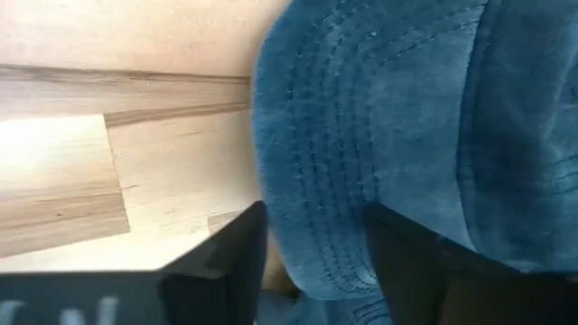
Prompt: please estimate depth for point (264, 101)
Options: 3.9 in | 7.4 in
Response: 3.9 in

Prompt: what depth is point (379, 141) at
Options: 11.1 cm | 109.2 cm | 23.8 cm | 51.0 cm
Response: 11.1 cm

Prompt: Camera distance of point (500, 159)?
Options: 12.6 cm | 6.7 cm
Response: 12.6 cm

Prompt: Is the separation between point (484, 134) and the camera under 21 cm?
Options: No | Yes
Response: Yes

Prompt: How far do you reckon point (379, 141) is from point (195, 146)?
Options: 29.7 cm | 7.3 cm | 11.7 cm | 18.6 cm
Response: 7.3 cm

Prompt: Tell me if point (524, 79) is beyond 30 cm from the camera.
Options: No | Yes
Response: No

